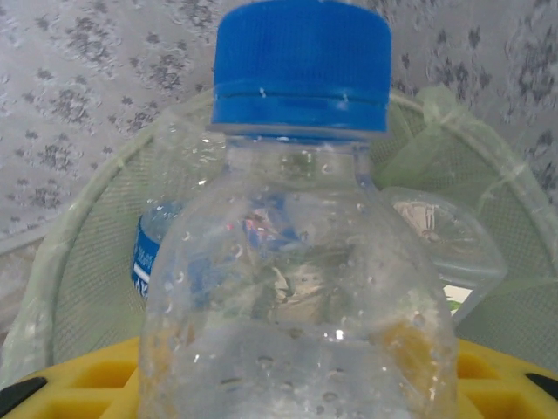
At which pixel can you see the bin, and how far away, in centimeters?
(83, 271), 18.8 centimeters

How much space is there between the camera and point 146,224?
0.209 m

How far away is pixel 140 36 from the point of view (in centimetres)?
35.5

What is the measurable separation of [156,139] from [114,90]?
0.236 metres

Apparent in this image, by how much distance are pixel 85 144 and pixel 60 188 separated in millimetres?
93

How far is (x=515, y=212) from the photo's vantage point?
181 millimetres

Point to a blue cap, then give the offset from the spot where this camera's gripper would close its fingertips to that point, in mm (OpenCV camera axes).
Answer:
(302, 65), offset (3, -64, -27)

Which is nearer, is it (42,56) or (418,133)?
(418,133)

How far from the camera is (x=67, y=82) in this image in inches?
14.29

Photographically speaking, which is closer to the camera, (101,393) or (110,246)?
(101,393)

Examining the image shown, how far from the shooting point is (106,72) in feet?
1.222

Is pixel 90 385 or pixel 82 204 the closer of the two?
pixel 90 385

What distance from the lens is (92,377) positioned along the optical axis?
67 millimetres

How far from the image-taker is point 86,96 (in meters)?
0.385

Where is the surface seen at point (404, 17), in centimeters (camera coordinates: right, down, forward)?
(11.4, -17.7, 31.0)

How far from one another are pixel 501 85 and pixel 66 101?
42.5cm

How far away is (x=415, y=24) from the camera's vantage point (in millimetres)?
300

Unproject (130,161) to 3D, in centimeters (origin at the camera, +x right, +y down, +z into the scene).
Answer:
(-9.2, -3.0, 20.8)

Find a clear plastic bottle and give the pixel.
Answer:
(302, 262)

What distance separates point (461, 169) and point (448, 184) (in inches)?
0.63

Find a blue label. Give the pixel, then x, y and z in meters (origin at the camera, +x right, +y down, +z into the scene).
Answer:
(148, 249), at (-0.078, 0.023, 0.202)
